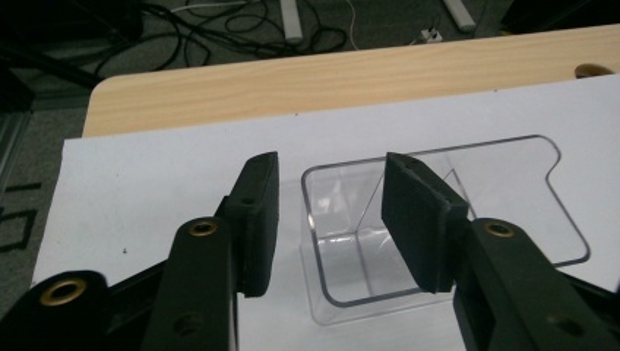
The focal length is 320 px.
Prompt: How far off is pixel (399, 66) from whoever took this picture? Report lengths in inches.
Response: 14 inches

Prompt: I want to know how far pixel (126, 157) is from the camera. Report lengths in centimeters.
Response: 26 centimeters

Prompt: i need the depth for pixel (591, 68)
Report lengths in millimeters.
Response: 361 millimeters

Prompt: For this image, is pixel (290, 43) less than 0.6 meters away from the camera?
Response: No

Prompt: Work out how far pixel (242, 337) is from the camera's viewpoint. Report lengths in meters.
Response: 0.20 meters

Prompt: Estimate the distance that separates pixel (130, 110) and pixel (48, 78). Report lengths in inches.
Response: 43 inches

